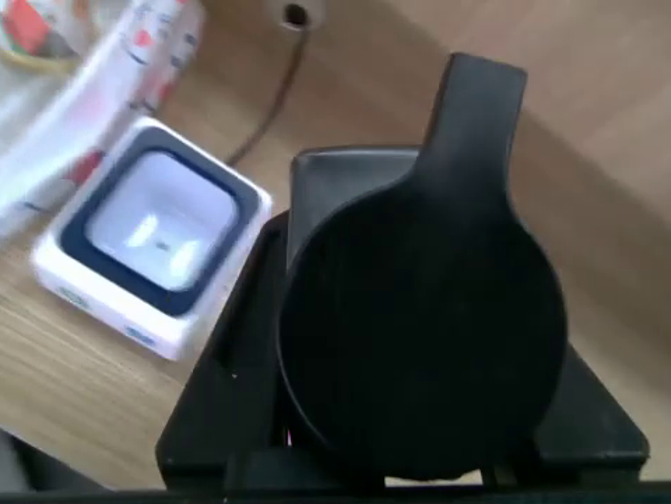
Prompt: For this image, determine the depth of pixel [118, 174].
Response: 10.3 in

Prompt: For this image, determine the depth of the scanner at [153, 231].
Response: 10.4 in

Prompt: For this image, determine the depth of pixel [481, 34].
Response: 17.7 in

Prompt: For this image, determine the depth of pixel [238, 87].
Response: 14.8 in

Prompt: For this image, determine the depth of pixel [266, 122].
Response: 14.9 in

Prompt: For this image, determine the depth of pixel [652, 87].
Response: 16.4 in

